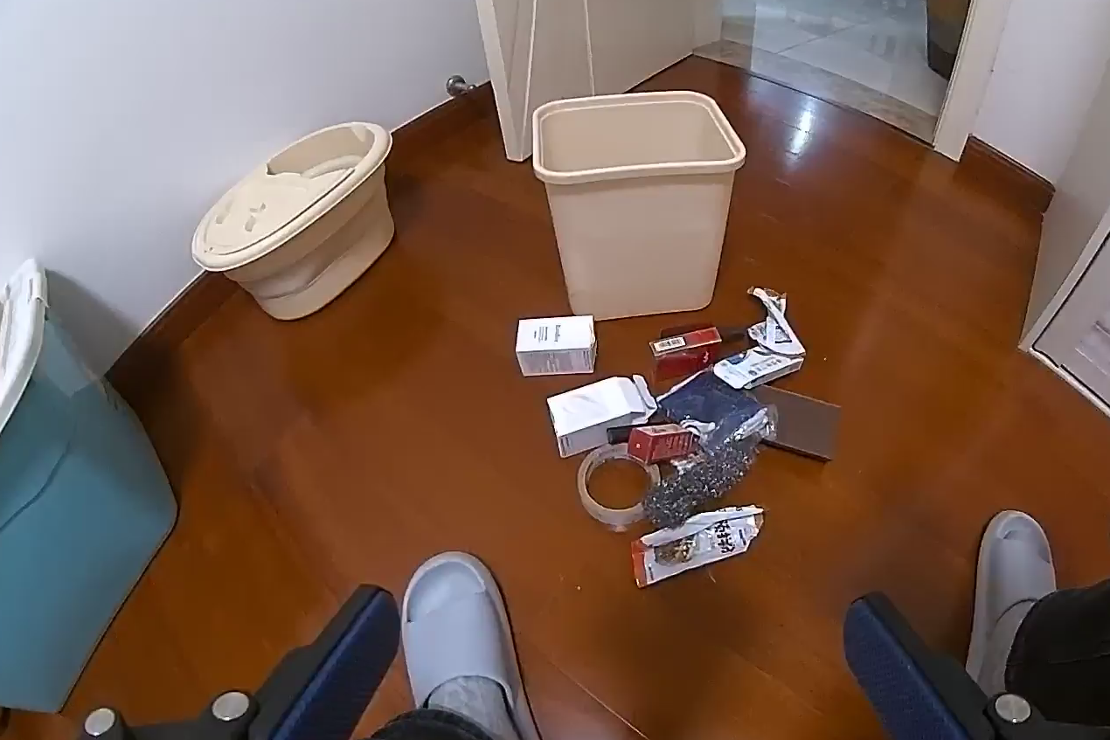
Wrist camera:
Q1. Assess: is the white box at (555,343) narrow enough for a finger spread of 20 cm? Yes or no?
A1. Yes.

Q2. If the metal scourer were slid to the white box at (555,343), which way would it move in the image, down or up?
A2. Up.

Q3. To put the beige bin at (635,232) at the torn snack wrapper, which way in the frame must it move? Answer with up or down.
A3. Down.

